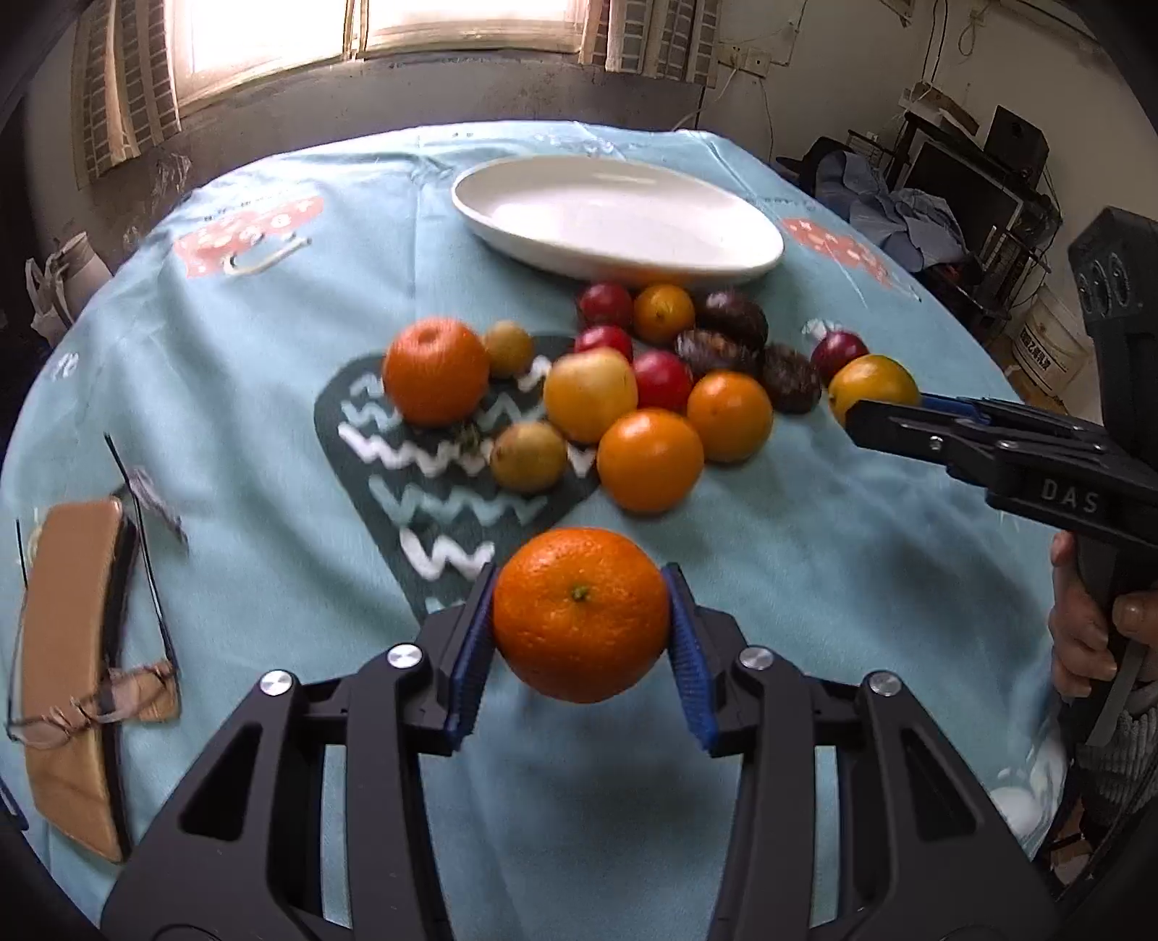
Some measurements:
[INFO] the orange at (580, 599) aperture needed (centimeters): 4.1
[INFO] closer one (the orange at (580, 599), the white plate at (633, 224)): orange
